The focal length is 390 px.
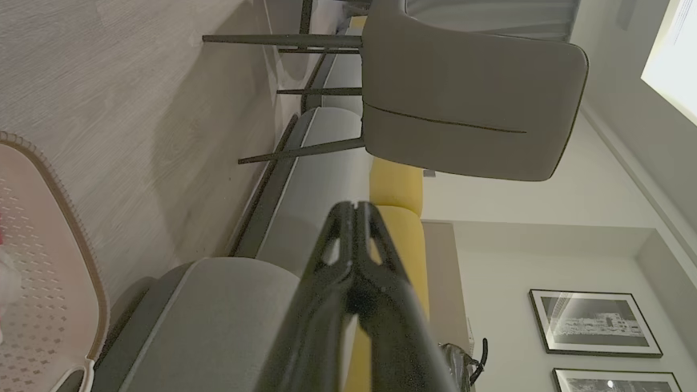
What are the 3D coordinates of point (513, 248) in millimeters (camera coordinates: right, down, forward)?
(1135, 354, 2687)

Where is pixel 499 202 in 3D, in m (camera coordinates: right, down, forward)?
(1.057, 0.039, 2.710)

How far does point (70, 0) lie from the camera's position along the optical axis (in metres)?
0.571

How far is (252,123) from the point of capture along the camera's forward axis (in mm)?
1312

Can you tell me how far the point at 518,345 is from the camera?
2196mm

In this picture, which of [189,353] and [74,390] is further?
[189,353]

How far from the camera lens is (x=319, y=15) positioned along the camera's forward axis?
2040 mm

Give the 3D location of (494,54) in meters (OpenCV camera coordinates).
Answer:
(0.345, -0.337, 0.883)

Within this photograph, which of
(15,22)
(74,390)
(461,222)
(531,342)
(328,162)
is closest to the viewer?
(74,390)

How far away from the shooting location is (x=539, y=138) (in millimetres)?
946

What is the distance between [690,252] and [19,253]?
10.103 feet

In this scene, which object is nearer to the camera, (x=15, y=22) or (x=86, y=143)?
(x=15, y=22)

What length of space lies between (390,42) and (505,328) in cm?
192.6

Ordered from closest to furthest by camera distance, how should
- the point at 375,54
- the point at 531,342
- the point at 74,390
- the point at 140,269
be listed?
the point at 74,390 → the point at 140,269 → the point at 375,54 → the point at 531,342

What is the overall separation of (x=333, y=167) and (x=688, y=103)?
2408 mm

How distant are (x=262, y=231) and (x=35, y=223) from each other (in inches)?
29.36

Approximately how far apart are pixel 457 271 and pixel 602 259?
1.109 metres

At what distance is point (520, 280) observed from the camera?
251.8 cm

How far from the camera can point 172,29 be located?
0.833 metres

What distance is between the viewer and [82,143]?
2.052ft

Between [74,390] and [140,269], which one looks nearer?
[74,390]

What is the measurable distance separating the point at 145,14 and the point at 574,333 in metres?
2.514

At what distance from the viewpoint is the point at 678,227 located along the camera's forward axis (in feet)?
7.998
